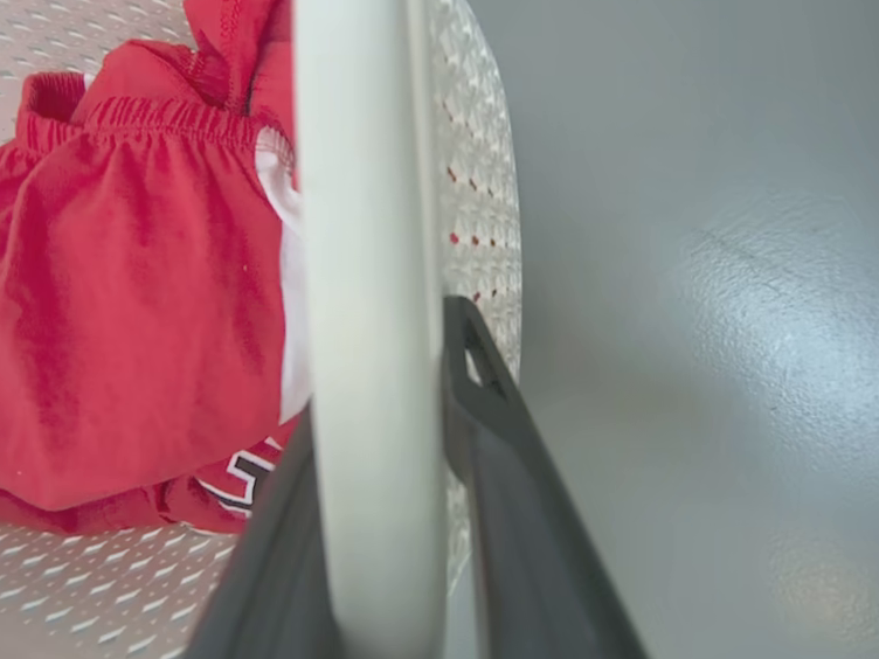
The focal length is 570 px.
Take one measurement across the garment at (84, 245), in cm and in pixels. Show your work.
True size ≈ 17.8 cm
Edge pixels: (77, 74), (98, 529)
Size in the image = √((98 - 77)² + (529 - 74)²) = 455 px
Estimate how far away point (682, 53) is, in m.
0.171
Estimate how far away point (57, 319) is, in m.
0.156
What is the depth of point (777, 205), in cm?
16.1
